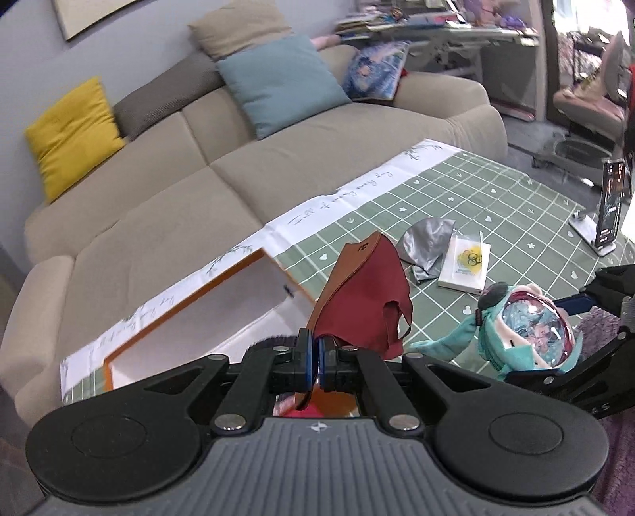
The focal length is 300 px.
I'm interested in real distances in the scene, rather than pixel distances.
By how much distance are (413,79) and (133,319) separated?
1235 mm

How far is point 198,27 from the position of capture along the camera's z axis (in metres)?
0.889

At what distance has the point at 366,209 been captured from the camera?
0.573 m

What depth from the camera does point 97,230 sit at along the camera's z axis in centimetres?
94.9

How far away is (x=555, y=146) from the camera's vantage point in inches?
42.90

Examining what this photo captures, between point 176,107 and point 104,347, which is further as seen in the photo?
point 176,107

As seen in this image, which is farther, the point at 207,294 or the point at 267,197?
the point at 267,197

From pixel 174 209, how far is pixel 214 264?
37.6 cm

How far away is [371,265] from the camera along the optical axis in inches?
5.82

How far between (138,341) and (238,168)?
26.65 inches

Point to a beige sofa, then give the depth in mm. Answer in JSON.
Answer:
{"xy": [167, 198], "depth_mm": 914}

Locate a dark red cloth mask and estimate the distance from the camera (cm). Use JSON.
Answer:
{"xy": [365, 293], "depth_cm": 14.6}

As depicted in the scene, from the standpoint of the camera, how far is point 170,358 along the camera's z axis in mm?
380

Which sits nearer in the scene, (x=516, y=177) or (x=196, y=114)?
(x=516, y=177)

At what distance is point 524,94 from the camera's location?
1469 mm

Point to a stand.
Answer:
(591,233)

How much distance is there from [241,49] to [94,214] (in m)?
0.918

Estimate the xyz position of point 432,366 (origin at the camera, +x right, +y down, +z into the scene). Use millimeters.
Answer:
(36, 32, 84)

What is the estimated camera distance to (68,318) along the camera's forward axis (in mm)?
621

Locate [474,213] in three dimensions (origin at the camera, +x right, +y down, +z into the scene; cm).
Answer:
(28.7, -9.3, 48.5)
